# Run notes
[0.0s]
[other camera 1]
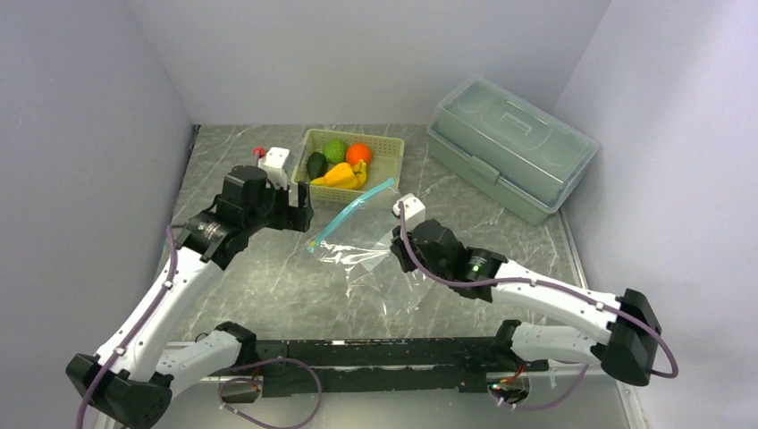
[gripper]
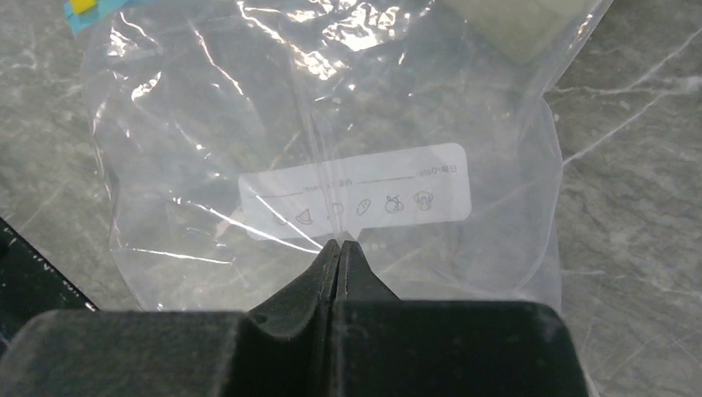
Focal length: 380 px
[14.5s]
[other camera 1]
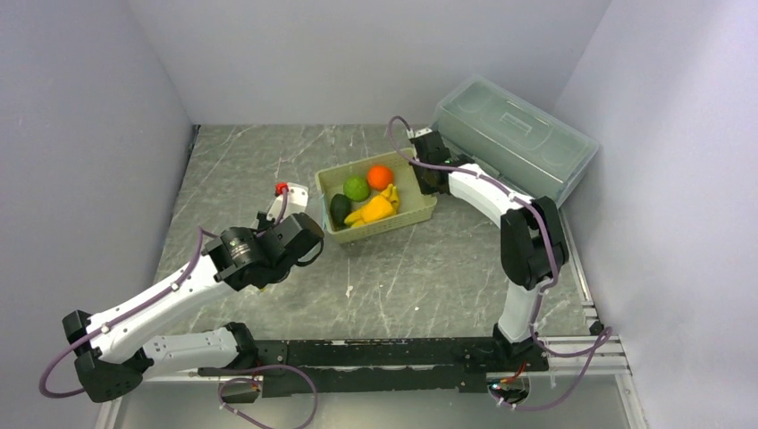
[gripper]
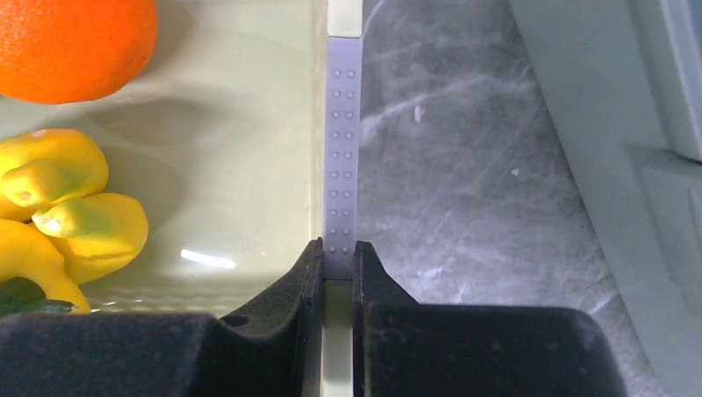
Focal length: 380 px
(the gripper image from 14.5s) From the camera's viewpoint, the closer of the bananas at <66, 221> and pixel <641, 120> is the bananas at <66, 221>.
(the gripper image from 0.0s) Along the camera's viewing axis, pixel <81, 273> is 320mm out.
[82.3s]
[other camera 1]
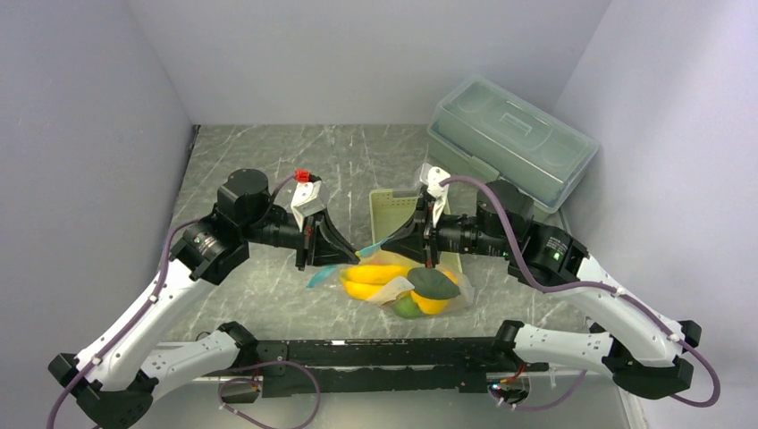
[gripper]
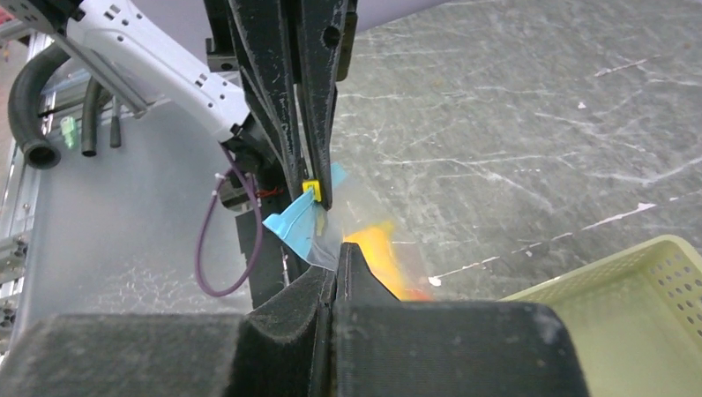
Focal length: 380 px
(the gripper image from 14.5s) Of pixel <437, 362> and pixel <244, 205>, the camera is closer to pixel <437, 362>.
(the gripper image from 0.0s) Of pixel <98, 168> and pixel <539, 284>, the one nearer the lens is pixel <539, 284>.
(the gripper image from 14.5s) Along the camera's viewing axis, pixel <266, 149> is 194mm out.
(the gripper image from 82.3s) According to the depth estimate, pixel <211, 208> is 619mm from the camera.
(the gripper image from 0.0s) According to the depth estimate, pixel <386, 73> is 319mm from the camera.
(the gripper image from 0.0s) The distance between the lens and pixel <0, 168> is 344mm.
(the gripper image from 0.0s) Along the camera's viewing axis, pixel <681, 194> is 283mm out.
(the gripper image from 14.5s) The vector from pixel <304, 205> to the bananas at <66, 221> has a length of 99mm.
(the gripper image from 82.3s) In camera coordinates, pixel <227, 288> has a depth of 552mm.
